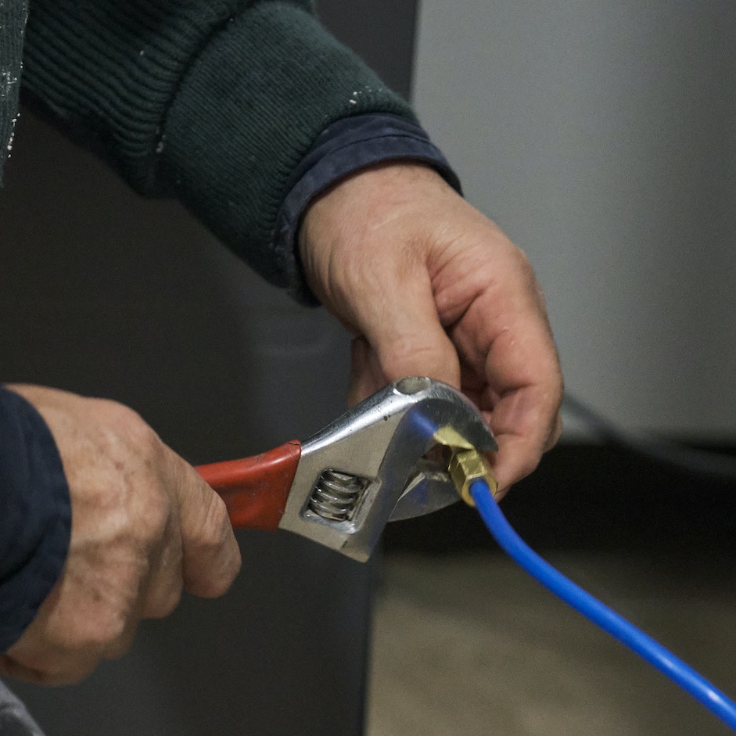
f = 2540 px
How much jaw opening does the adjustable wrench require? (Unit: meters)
0.07
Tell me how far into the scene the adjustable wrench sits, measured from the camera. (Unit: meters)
1.22
